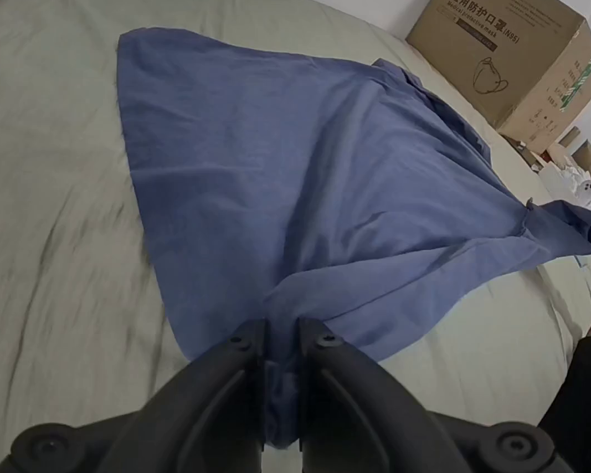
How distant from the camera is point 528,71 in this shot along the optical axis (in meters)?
0.717

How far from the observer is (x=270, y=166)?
0.228 m

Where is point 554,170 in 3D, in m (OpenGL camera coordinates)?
(0.829, 0.176, -0.773)

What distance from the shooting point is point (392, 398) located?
2.67 inches

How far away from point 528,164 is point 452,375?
0.915m

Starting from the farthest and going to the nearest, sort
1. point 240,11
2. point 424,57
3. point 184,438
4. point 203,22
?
point 424,57
point 240,11
point 203,22
point 184,438

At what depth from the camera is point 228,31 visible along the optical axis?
411 millimetres

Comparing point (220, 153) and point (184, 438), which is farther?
point (220, 153)

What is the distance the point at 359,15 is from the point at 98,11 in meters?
1.000

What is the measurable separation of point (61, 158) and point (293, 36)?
1.611ft

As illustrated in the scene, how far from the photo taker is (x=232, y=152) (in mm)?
225

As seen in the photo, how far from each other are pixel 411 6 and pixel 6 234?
1.413m

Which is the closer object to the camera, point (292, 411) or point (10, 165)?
point (292, 411)

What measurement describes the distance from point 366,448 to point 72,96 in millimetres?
315

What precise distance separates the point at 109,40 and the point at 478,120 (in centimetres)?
93.0

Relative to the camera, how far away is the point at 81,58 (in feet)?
0.804

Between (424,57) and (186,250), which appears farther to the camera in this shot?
(424,57)

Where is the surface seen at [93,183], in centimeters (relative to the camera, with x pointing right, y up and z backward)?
(-14.0, 3.3, -18.7)

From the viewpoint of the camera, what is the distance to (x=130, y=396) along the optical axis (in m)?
0.135

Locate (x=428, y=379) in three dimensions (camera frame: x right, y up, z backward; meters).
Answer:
(0.106, -0.117, -0.225)

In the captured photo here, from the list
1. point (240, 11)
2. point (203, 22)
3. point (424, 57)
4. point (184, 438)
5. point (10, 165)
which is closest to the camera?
point (184, 438)

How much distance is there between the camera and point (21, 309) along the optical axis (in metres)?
0.126

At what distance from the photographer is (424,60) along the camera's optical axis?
100.1 cm
